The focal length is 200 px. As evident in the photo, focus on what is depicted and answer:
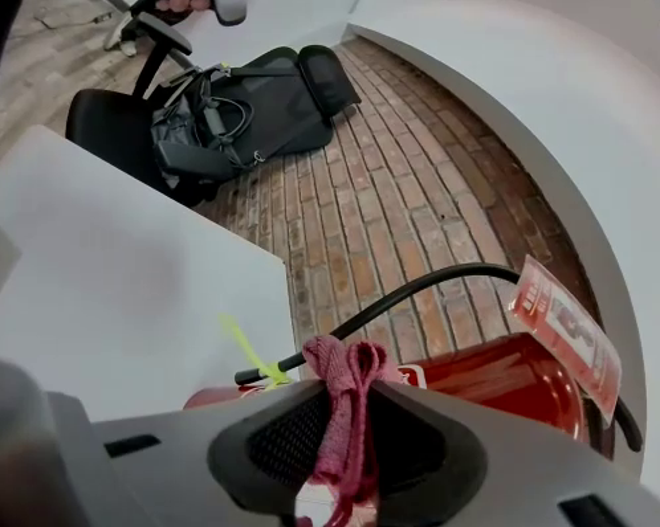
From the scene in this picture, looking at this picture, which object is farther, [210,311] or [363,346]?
[210,311]

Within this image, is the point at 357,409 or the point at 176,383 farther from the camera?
the point at 176,383

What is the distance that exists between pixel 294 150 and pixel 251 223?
0.315m

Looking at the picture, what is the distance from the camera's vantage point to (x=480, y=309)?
0.342m

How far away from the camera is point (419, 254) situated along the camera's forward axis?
43.7 cm

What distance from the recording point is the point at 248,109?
0.662 m

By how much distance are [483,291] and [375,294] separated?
23.9 centimetres

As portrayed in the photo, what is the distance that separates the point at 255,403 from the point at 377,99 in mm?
1004

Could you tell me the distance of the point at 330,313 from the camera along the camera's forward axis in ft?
1.579

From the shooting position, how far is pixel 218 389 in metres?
0.233

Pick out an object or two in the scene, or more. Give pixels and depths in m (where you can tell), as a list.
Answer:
- paper tag (569, 325)
- cloth (345, 397): 0.088 m
- bag (249, 113): 0.665 m
- yellow tie (249, 344)
- extinguisher (500, 379): 0.092 m

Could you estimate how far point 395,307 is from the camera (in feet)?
1.381

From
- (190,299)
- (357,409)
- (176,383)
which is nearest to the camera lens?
(357,409)

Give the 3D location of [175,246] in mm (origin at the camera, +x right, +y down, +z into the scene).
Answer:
(-258, -32, 298)

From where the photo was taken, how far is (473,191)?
427 millimetres

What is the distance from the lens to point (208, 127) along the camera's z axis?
2.038 feet

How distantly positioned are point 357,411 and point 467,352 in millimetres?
106

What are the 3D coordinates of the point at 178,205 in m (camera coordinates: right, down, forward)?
(-0.276, -0.109, 0.321)
